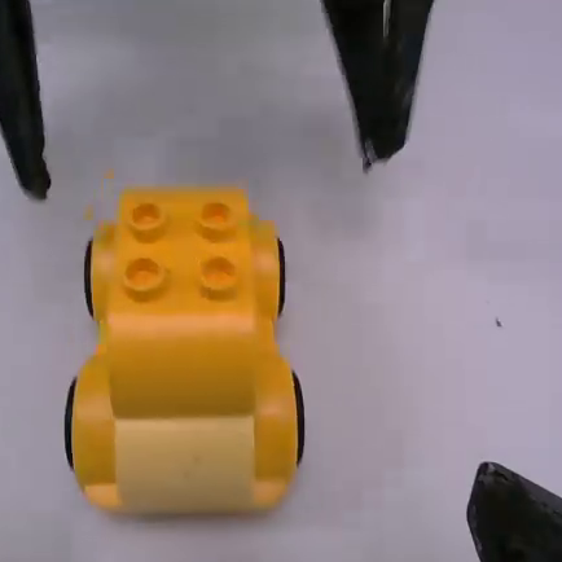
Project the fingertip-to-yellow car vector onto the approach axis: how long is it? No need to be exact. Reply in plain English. Approximately 1 in.
